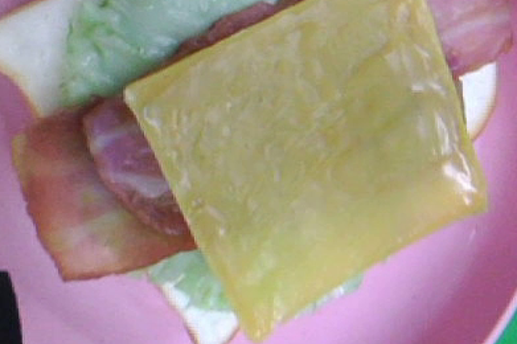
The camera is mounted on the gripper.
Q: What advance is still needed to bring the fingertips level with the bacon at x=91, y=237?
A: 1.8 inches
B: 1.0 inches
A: A
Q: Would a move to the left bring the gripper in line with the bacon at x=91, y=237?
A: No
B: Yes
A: B
